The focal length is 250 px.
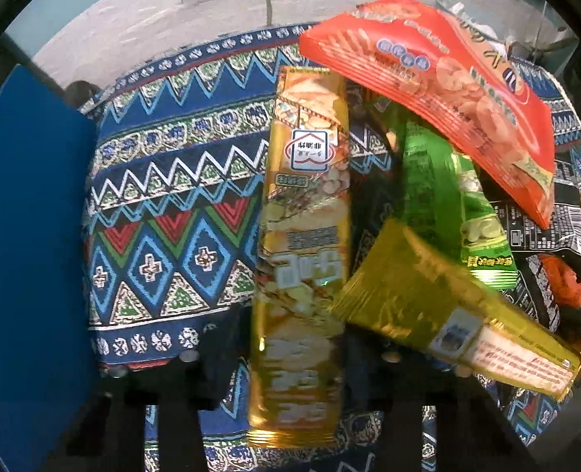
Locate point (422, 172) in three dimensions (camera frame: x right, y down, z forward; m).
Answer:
(0.059, -0.029, 0.097)

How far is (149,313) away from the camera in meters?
0.12

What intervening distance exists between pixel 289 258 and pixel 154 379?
6.9 centimetres

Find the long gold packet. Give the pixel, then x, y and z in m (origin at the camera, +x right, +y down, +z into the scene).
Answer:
[302, 256], at (0.005, 0.008, 0.100)

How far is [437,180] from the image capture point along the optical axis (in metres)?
0.09

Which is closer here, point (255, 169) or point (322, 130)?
point (322, 130)

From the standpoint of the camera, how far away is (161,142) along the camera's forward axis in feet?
0.46

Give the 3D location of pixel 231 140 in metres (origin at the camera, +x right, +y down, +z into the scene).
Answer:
(-0.037, -0.060, 0.143)

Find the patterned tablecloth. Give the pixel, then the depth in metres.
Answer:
(162, 199), 0.131 metres

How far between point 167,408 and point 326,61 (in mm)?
138

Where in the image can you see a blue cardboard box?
(25, 256)

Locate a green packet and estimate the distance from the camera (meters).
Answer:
(451,199), 0.091 meters

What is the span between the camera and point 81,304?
0.12m

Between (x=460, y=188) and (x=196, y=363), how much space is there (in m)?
0.12

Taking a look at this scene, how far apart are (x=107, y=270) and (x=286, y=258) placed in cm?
10.8

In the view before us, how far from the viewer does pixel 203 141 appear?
141 millimetres

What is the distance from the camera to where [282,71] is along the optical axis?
121mm

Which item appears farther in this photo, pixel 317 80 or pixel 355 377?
pixel 317 80

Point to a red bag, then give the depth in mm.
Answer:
(443, 83), 70 mm

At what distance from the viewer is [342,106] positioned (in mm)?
114

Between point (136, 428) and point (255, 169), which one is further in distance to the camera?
point (255, 169)

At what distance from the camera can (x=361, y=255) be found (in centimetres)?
13.4
